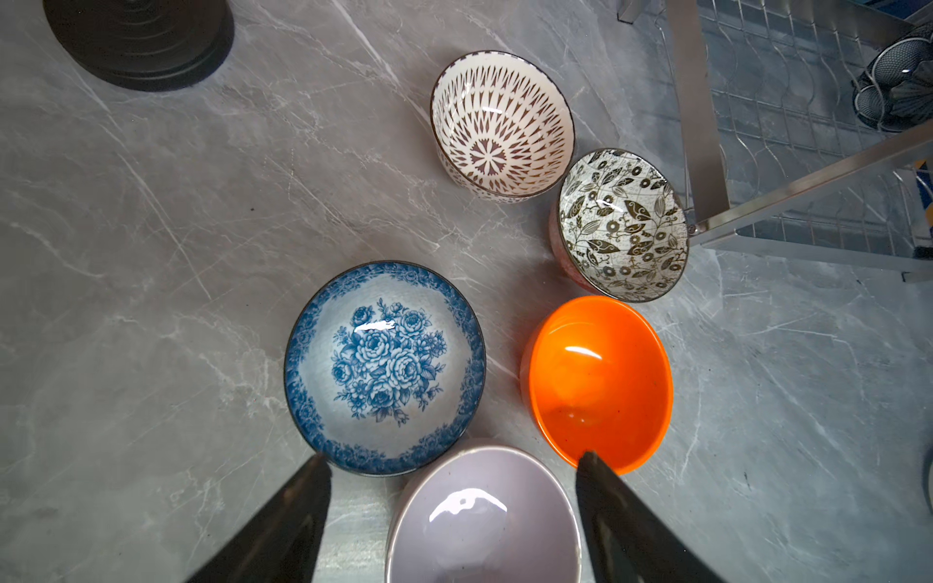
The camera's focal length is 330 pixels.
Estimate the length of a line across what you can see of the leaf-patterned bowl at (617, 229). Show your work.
True size ≈ 11.0 cm
Edges: (558, 199), (687, 255)
Size in the image = √((687 − 558)² + (255 − 199)²) = 141 px
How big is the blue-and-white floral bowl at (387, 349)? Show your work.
True size ≈ 11.8 cm
Edges: (284, 368), (485, 368)
Size in the image = 485 − 284 = 201 px
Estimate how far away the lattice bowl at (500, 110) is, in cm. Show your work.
True size ≈ 10.8 cm
Edges: (436, 140), (569, 110)
Size in the image = √((569 − 436)² + (140 − 110)²) = 136 px
Depth = focal length × true size / size in the image = 330 × 10.8 / 136 = 26.2 cm
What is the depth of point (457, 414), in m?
0.21
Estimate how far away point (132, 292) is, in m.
0.22
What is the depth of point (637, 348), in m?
0.24
